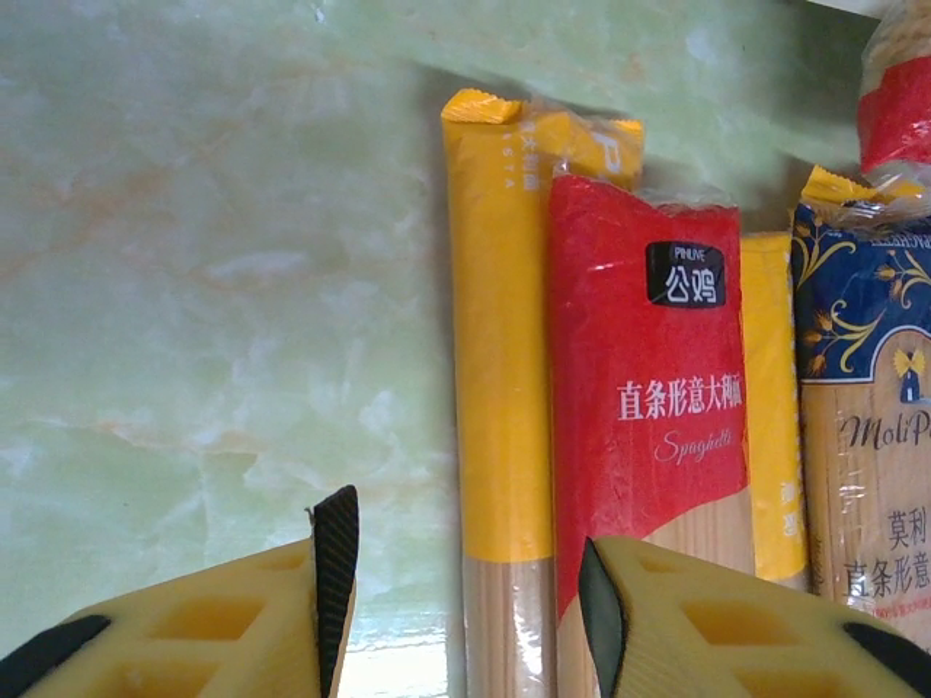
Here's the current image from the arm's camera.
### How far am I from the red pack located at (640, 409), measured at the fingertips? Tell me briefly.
About 3.7 in from the red pack located at (640, 409).

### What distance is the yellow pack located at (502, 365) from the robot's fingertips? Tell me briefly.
The yellow pack located at (502, 365) is 3.7 in away.

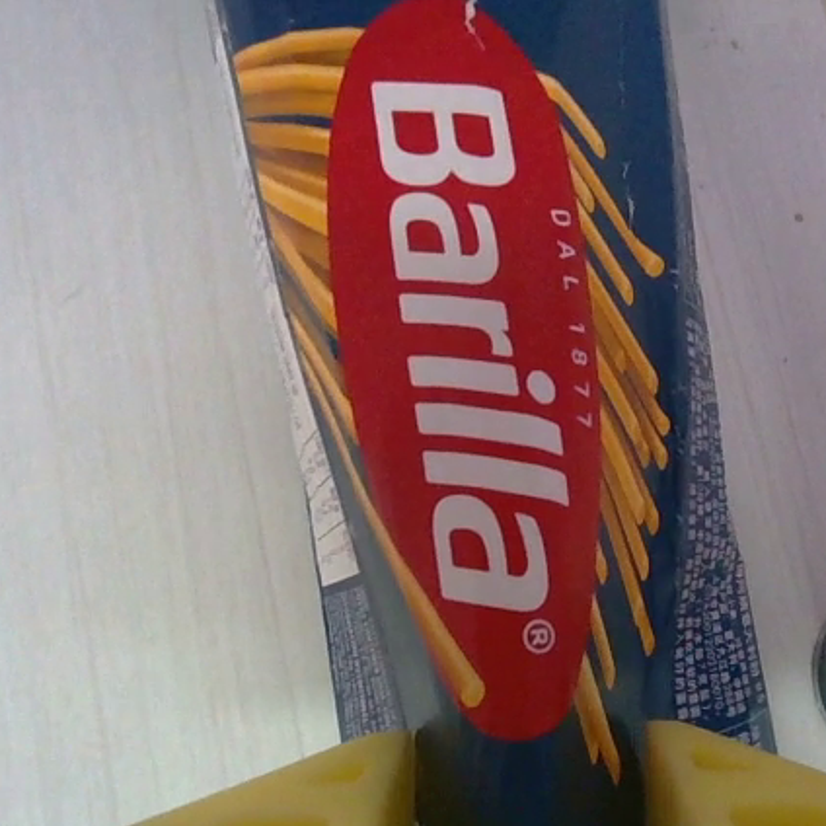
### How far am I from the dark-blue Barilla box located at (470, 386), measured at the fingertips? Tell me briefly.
About 1.8 in from the dark-blue Barilla box located at (470, 386).

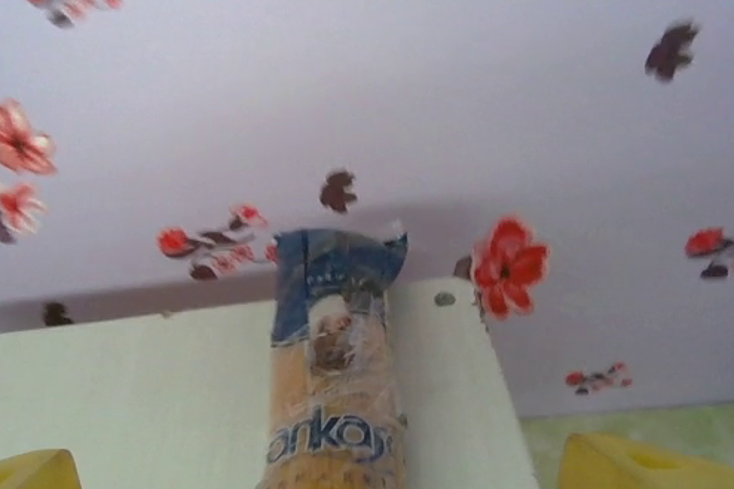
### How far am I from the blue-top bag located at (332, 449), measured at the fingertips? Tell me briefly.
About 5.8 in from the blue-top bag located at (332, 449).

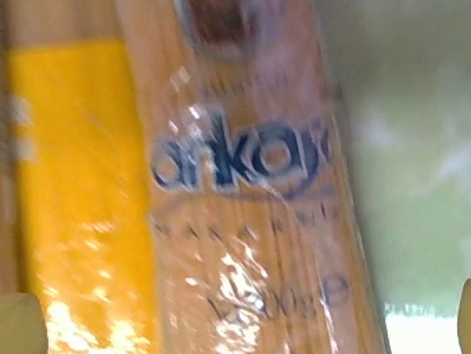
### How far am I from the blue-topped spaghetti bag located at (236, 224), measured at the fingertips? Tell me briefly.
About 2.5 in from the blue-topped spaghetti bag located at (236, 224).

